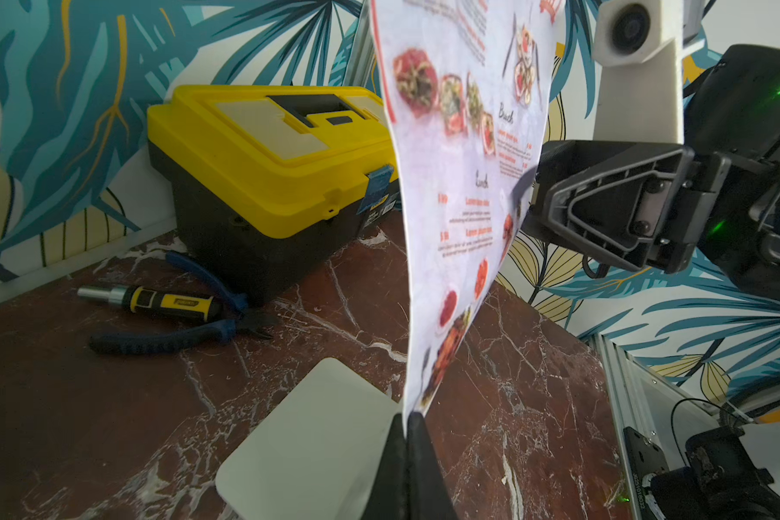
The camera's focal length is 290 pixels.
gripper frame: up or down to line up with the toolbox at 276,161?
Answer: For pointing at the toolbox at 276,161, the required vertical shift in the gripper's own frame is up.
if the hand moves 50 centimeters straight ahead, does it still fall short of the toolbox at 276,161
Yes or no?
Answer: No.
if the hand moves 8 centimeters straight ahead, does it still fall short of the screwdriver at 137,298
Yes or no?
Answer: Yes.
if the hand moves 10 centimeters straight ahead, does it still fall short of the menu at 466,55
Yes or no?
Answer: No.
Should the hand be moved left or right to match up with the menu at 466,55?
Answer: Relative to my fingers, the menu at 466,55 is on my right.
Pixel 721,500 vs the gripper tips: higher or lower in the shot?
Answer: Pixel 721,500 is lower in the shot.
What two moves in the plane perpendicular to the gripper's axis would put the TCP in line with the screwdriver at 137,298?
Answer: The in-plane displacement from the gripper axis to the screwdriver at 137,298 amounts to 265 millimeters left and 73 millimeters down.
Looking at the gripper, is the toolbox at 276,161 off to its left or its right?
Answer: Relative to the gripper, the toolbox at 276,161 is on the left.
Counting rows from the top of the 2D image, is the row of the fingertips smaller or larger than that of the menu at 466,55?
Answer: The row number is larger for the fingertips.
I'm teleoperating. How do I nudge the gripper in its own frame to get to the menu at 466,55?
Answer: In the tool frame, the offset from the fingertips to the menu at 466,55 is 19 millimeters right, 101 millimeters up and 51 millimeters forward.
